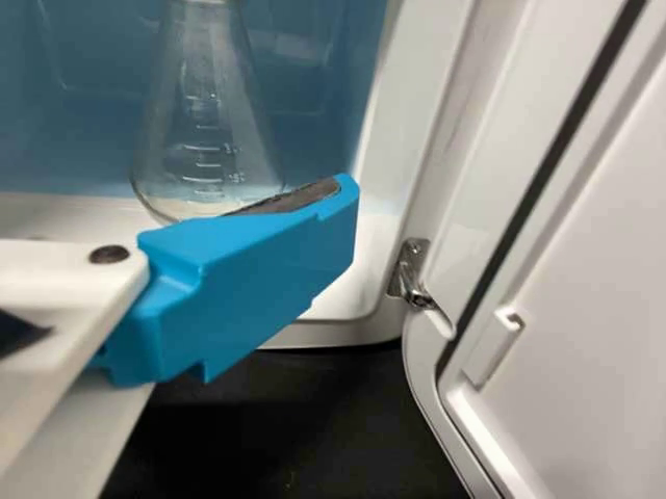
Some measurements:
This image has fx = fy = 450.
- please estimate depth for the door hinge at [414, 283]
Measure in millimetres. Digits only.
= 190
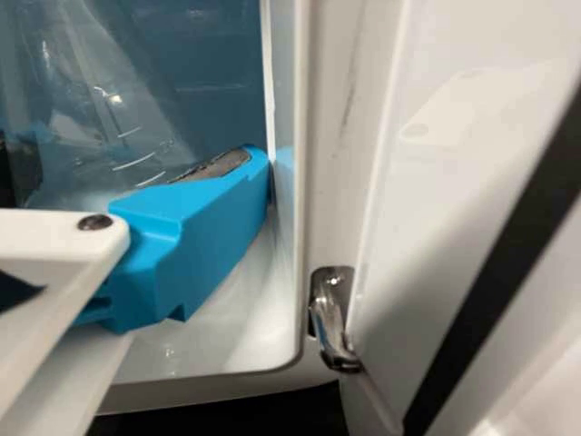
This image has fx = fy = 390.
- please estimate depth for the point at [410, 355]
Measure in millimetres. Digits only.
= 78
